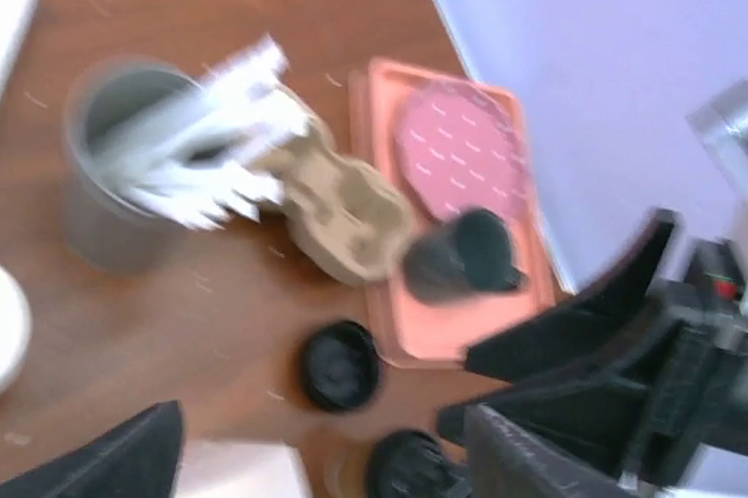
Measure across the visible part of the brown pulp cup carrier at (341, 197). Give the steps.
Physical span ≈ 10.7 cm
Endpoints: (297, 245), (371, 167)
Span in the image = sqrt((371 - 297)^2 + (245 - 167)^2) = 108 px
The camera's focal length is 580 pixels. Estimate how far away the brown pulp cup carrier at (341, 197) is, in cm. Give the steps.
Distance = focal length * physical span / span in the image = 580 * 10.7 / 108 = 57.5 cm
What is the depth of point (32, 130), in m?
0.490
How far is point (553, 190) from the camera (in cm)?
82.0
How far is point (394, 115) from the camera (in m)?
0.664
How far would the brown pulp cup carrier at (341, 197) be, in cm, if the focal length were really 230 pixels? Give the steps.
Distance = focal length * physical span / span in the image = 230 * 10.7 / 108 = 22.8 cm
